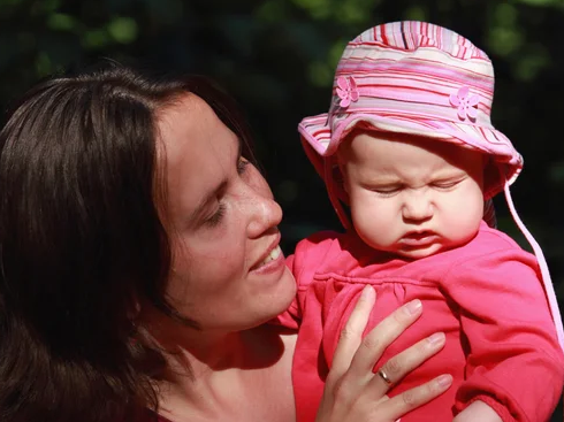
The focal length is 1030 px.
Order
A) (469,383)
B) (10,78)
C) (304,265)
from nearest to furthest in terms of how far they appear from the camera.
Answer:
1. (469,383)
2. (304,265)
3. (10,78)

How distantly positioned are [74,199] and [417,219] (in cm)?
72

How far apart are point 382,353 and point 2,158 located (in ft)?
3.02

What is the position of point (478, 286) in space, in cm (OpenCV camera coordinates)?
(40, 16, 213)

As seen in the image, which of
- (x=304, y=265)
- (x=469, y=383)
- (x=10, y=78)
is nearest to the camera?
(x=469, y=383)

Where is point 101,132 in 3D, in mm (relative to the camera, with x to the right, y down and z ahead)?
(-373, -162, 2139)

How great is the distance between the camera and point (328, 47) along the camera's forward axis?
4167mm

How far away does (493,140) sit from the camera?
217 centimetres

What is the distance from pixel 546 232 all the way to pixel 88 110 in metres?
2.55

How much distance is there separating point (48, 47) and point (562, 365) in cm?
241

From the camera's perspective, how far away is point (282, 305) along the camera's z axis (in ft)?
7.45

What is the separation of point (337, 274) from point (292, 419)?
38cm

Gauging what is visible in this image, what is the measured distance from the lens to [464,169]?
2.18 m

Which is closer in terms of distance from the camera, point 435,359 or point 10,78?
point 435,359

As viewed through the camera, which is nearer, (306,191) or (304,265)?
(304,265)

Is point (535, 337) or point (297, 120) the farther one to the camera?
point (297, 120)

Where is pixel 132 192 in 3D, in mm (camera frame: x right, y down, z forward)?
(-310, -38, 2151)

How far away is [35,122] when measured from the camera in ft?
7.18

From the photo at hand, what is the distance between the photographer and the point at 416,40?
2205mm

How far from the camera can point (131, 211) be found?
217 cm

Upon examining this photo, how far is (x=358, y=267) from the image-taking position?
237 centimetres

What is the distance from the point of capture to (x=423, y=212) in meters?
2.15

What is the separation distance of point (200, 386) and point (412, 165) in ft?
2.46
